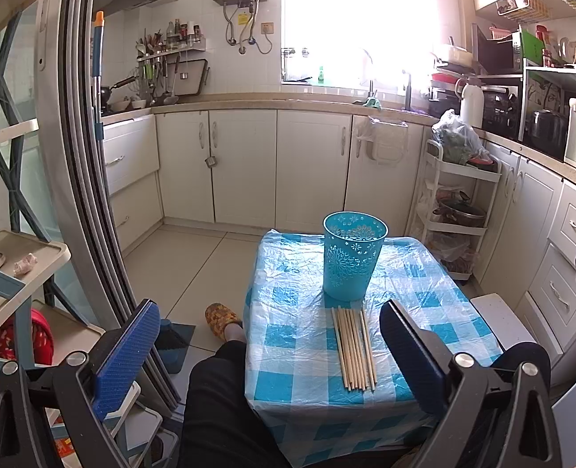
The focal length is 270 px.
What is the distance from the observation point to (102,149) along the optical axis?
473 mm

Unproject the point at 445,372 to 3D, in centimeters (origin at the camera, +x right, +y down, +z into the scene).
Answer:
(4.9, 4.3, 6.6)

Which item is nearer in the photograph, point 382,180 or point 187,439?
point 187,439

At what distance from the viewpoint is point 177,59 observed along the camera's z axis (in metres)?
1.509

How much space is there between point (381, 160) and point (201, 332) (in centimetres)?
105.7

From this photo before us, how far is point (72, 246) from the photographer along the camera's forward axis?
35.2cm

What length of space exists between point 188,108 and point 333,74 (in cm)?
98.8

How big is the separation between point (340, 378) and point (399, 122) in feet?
3.678

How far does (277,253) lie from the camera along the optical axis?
27.81 inches

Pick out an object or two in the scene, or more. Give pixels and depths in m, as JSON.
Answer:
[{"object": "blue cup", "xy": [353, 262], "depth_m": 0.504}, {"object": "table", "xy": [425, 317], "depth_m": 0.508}, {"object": "chopsticks", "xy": [353, 349], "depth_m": 0.442}]

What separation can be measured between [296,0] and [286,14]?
0.144 m

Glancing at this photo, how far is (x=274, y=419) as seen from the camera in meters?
0.341

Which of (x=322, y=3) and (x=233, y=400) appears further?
(x=322, y=3)

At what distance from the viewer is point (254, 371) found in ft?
1.292

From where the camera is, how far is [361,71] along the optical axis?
1.554 metres

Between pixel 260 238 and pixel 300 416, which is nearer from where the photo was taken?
pixel 300 416

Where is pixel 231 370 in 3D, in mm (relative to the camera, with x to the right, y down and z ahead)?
(-97, 245, 437)

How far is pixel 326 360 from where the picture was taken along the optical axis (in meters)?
0.424
